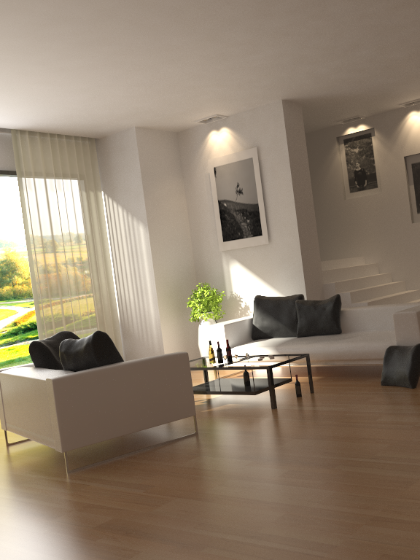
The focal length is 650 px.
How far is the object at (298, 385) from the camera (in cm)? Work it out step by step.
Edges: (296, 374), (299, 397)
Actual size ≈ 24.4 cm
Size in pixels = √((299 - 296)² + (397 - 374)²) = 23 px
Depth = focal length × actual size / size in pixels = 650 × 24.4 / 23 = 689.6 cm
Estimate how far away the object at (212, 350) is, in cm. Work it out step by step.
Edges: (210, 340), (212, 364)
Actual size ≈ 26.6 cm
Size in pixels = √((212 - 210)² + (364 - 340)²) = 24 px
Depth = focal length × actual size / size in pixels = 650 × 26.6 / 24 = 720.4 cm
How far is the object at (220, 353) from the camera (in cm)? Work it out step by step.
Edges: (218, 341), (221, 363)
Actual size ≈ 25.1 cm
Size in pixels = √((221 - 218)² + (363 - 341)²) = 22 px
Depth = focal length × actual size / size in pixels = 650 × 25.1 / 22 = 741.6 cm
